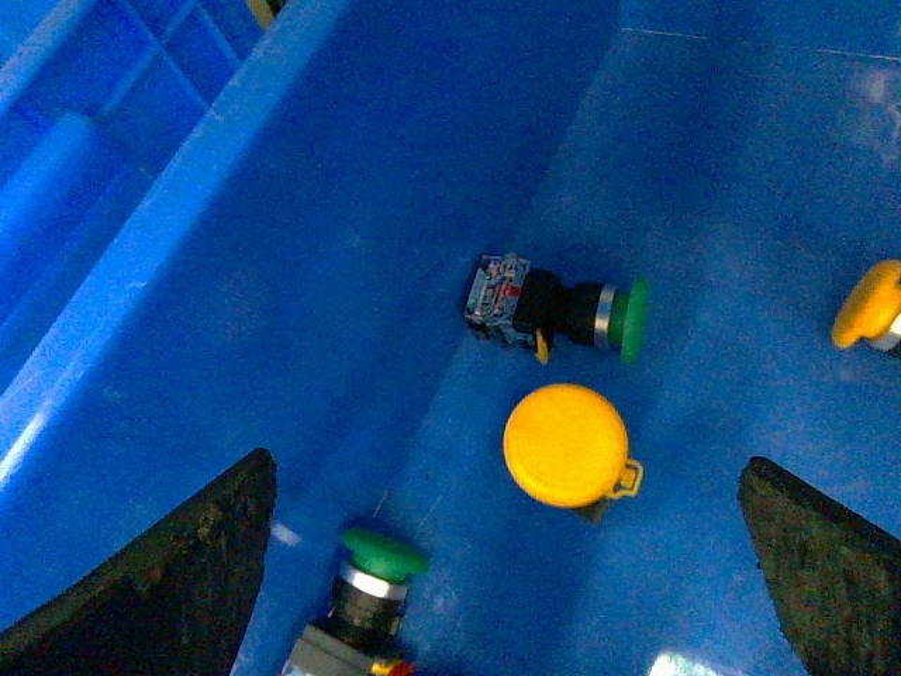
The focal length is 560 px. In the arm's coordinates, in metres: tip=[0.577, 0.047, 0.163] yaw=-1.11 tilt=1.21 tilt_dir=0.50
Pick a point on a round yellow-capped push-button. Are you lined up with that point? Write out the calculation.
Round yellow-capped push-button: at (568, 444)
Spot straight below the gripper: (500, 647)
Gap right in the image ≈ 0.026 m
Gap up in the image ≈ 0.050 m
Image right, in the arm's axes = (cos(yaw), sin(yaw)) = (cos(-1.11), sin(-1.11)) = (0.445, -0.896)
Image up, in the arm's axes = (-sin(yaw), cos(yaw)) = (0.896, 0.445)
Move = gap right · image right + gap up · image up = 0.026 · (0.445, -0.896) + 0.050 · (0.896, 0.445) = (0.056, -0.001) m
Goal = tip + move = (0.577, 0.047) + (0.056, -0.001) = (0.633, 0.046) m
Distance to move = √(0.056² + (-0.001)²) = 0.056 m
Lined up (within 0.02 m)? 0.056 ≥ 0.02, so no
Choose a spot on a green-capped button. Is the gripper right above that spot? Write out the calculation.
Green-capped button: at (565, 304)
Spot straight below the gripper: (500, 647)
Gap right in the image ≈ 0.034 m
Gap up in the image ≈ 0.122 m
Image right, in the arm's axes = (cos(yaw), sin(yaw)) = (cos(-1.11), sin(-1.11)) = (0.445, -0.896)
Image up, in the arm's axes = (-sin(yaw), cos(yaw)) = (0.896, 0.445)
Move = gap right · image right + gap up · image up = 0.034 · (0.445, -0.896) + 0.122 · (0.896, 0.445) = (0.124, 0.024) m
Goal = tip + move = (0.577, 0.047) + (0.124, 0.024) = (0.701, 0.071) m
Distance to move = √(0.124² + 0.024²) = 0.126 m
Lined up (within 0.02 m)? 0.126 ≥ 0.02, so no
